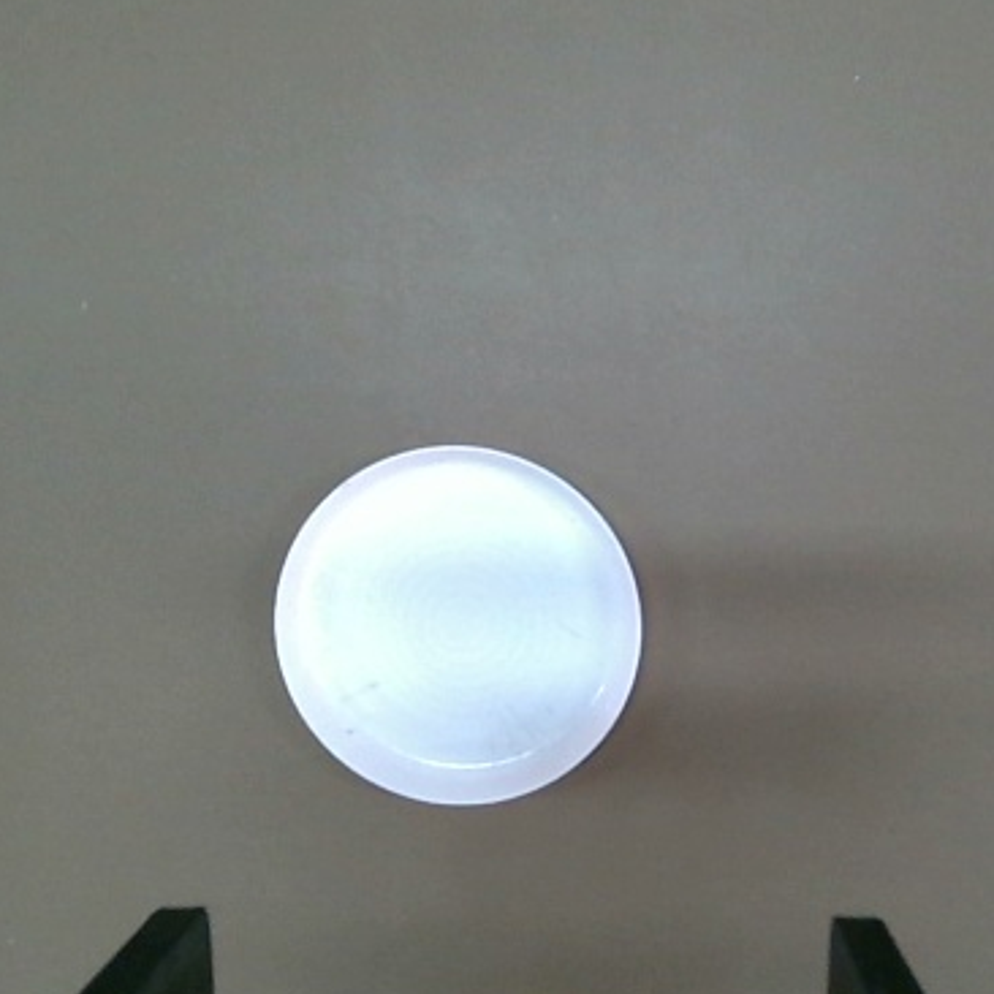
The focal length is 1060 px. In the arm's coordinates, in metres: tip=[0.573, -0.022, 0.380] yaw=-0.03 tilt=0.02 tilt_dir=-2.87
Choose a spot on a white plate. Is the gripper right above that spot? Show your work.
White plate: pixel (457, 620)
Spot straight below the gripper: (586, 586)
Error right in the picture ≈ -0.066 m
Error up in the picture ≈ -0.018 m
Picture right, in the arm's axes = (cos(yaw), sin(yaw)) = (cos(-0.03), sin(-0.03)) = (1.000, -0.030)
Picture up, in the arm's axes = (-sin(yaw), cos(yaw)) = (0.030, 1.000)
Move = error right * picture right + error up * picture up = -0.066 * (1.000, -0.030) + (-0.018) * (0.030, 1.000) = (-0.067, -0.016) m
Target = tip + move = (0.573, -0.022) + (-0.067, -0.016) = (0.506, -0.038) m
Distance to move = sqrt((-0.067)^2 + (-0.016)^2) = 0.069 m
Lined up (within 0.02 m)? 0.069 >= 0.02, so no
